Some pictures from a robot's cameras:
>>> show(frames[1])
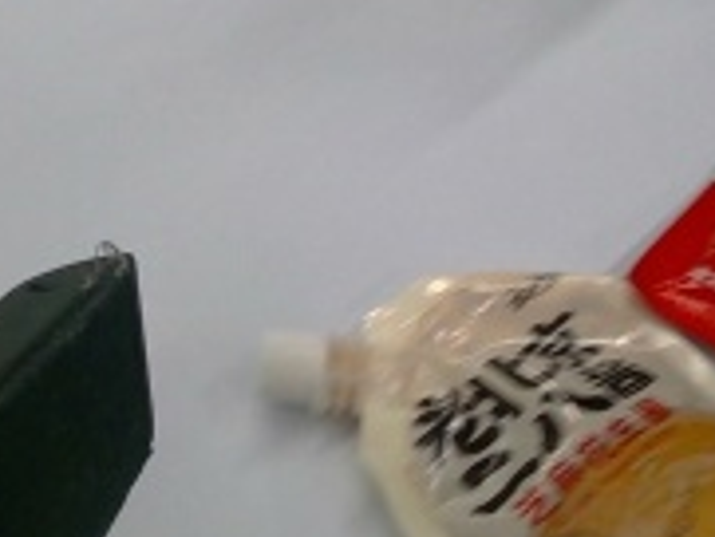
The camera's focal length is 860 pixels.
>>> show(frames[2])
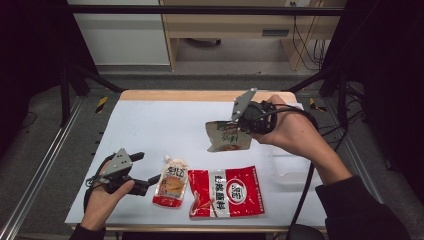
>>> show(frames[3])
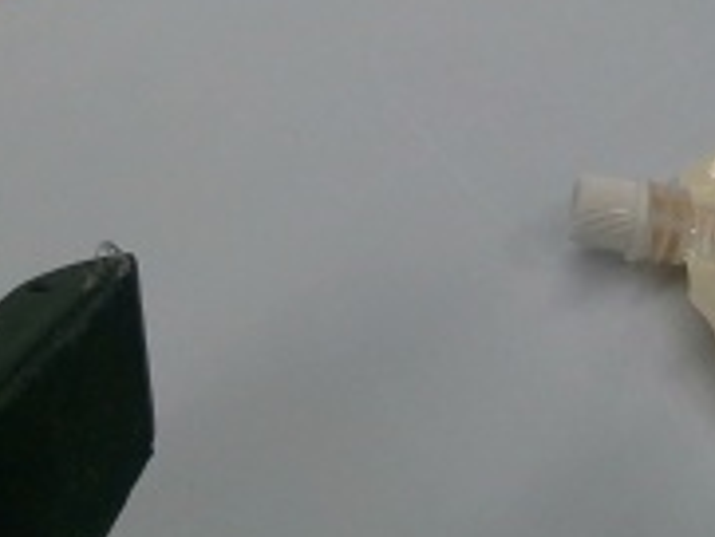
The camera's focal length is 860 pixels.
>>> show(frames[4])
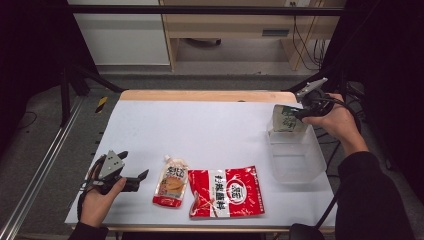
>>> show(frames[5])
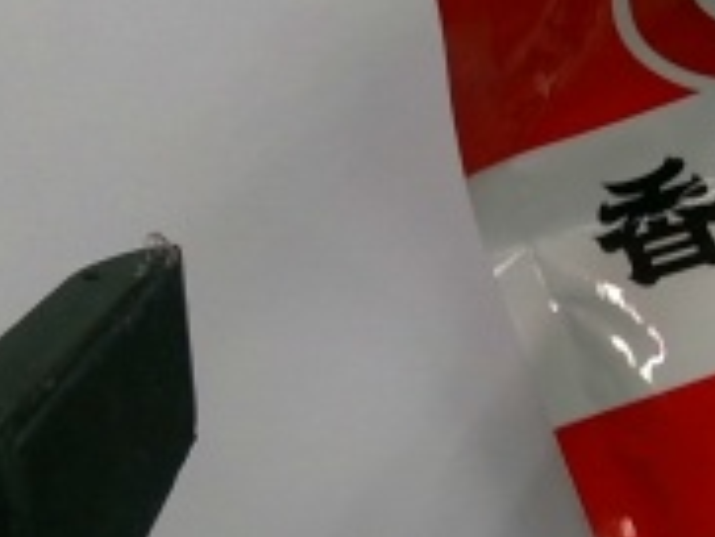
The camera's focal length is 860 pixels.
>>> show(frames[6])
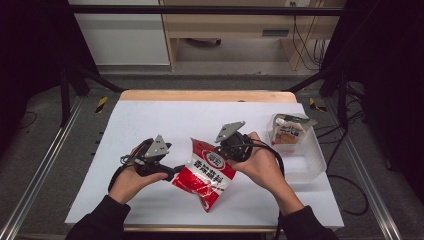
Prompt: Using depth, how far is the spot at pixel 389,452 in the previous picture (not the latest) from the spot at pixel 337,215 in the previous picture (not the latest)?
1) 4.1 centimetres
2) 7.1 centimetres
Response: 2) 7.1 centimetres

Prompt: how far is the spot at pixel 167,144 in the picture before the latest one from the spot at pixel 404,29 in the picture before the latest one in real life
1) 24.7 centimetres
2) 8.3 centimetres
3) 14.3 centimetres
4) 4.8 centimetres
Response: 2) 8.3 centimetres

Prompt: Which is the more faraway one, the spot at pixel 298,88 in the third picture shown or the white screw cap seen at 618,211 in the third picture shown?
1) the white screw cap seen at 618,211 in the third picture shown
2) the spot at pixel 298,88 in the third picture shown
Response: 2) the spot at pixel 298,88 in the third picture shown

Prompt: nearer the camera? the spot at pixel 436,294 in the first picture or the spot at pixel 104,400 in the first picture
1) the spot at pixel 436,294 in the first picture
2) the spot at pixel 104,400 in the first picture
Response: 2) the spot at pixel 104,400 in the first picture

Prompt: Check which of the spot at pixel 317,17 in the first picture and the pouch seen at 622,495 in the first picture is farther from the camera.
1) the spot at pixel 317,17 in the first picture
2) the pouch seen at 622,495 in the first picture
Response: 1) the spot at pixel 317,17 in the first picture

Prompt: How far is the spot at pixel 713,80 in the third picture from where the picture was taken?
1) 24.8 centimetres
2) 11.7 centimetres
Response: 1) 24.8 centimetres

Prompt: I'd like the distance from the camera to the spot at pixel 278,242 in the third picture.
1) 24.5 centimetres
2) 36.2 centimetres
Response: 1) 24.5 centimetres

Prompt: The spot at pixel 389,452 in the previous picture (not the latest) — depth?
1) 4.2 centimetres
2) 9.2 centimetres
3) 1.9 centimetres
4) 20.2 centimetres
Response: 4) 20.2 centimetres

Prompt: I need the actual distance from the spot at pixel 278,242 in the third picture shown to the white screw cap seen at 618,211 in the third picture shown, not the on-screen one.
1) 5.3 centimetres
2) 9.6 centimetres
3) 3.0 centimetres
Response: 2) 9.6 centimetres

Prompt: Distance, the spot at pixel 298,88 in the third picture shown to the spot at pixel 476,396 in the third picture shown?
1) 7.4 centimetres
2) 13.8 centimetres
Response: 2) 13.8 centimetres

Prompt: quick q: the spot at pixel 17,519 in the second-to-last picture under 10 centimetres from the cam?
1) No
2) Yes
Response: 2) Yes

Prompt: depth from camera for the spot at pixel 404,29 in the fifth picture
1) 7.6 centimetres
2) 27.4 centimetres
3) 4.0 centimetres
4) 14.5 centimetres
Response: 2) 27.4 centimetres

